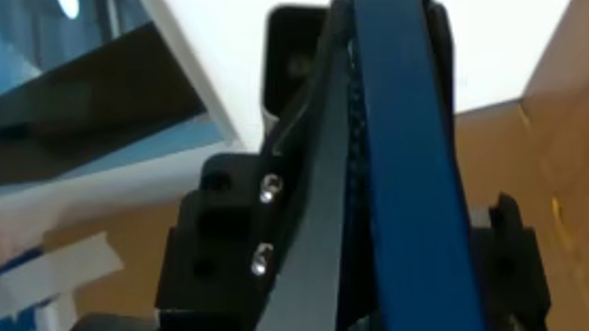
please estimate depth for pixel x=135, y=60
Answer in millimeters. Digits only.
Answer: 707
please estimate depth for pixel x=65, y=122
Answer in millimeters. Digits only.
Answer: 812
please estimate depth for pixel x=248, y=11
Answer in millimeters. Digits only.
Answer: 545
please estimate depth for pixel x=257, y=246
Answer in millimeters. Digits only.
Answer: 177
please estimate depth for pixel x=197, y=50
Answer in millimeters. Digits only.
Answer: 591
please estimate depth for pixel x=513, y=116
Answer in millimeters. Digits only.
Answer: 867
